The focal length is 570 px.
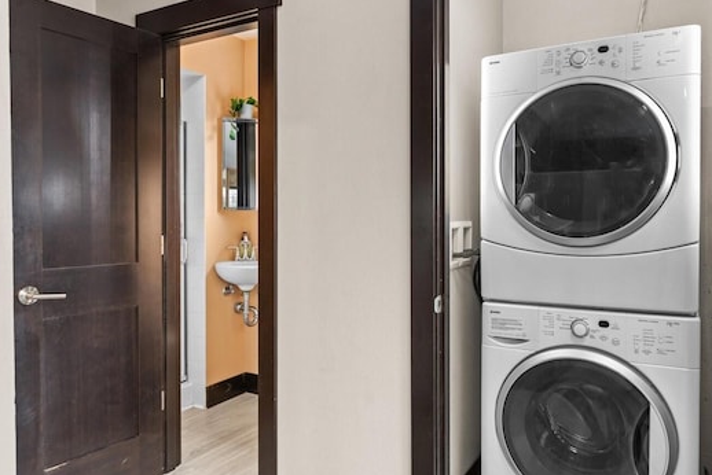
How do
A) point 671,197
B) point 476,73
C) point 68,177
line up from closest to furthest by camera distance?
point 671,197, point 68,177, point 476,73

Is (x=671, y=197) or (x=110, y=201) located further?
(x=110, y=201)

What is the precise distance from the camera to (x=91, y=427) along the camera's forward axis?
2352 mm

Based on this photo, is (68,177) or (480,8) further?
(480,8)

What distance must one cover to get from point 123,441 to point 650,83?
8.27 ft

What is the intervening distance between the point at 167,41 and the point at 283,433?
1.81 m

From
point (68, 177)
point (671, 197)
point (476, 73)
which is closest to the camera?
point (671, 197)

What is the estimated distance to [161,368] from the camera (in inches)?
104

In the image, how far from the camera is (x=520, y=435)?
2.17 meters

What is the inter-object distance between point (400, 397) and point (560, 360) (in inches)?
24.1

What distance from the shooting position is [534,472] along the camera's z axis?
2.14m

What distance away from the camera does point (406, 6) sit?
194cm

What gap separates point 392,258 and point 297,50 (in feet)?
2.92

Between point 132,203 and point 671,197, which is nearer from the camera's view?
point 671,197

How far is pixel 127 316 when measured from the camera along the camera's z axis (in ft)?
8.17

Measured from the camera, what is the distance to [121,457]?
8.08ft

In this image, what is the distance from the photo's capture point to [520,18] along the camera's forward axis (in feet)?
10.2

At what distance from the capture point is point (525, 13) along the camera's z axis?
122 inches

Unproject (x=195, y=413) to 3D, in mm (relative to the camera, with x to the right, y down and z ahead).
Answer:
(-986, 1088, 3559)

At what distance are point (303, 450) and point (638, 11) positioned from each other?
2.63m

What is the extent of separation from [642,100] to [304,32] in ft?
4.11

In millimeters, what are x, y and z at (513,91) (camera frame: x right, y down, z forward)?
(612, -569, 2173)

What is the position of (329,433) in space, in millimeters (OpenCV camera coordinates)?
(-100, 741, 2170)
